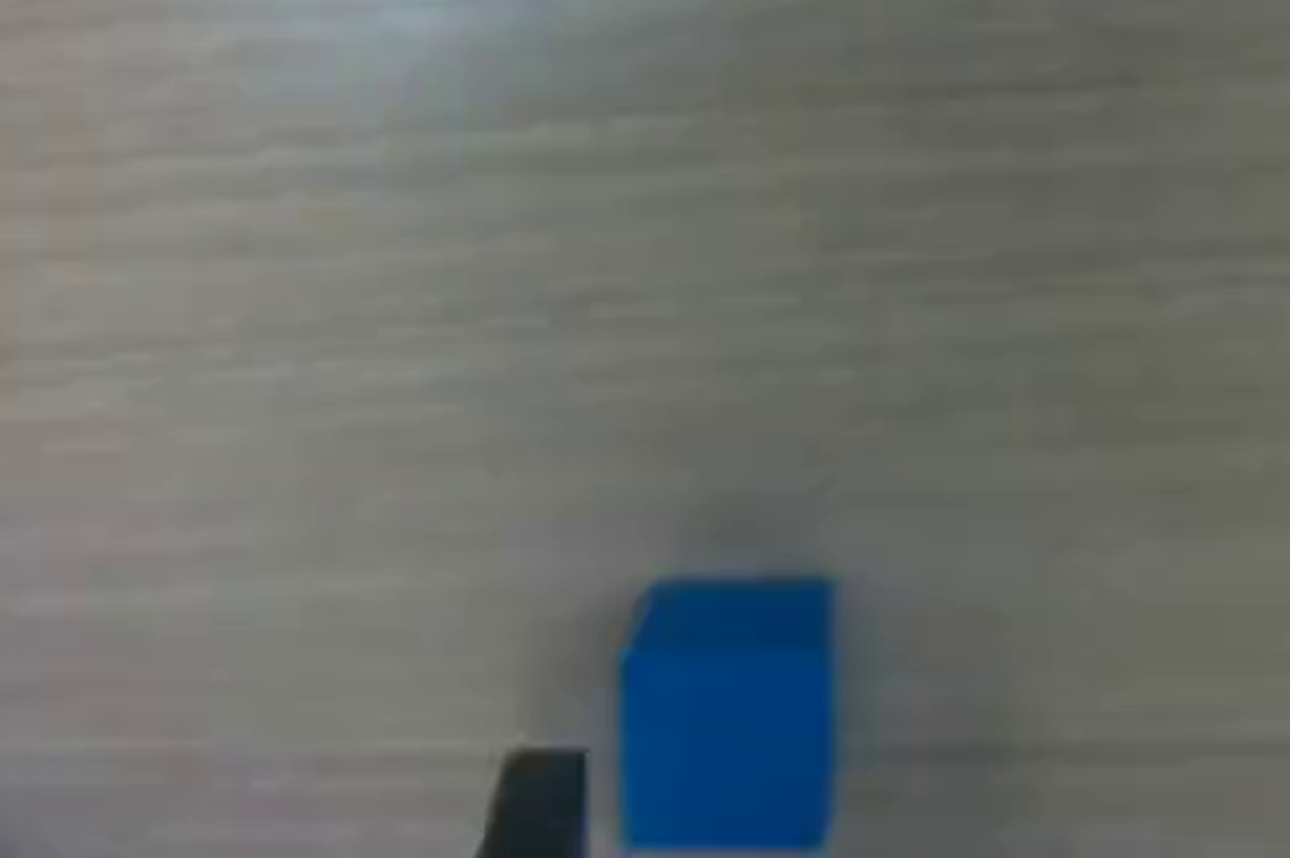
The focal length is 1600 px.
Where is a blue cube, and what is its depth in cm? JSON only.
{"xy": [730, 675], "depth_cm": 19.7}
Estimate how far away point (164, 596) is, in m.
0.231
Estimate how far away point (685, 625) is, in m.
0.207
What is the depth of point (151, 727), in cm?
23.4
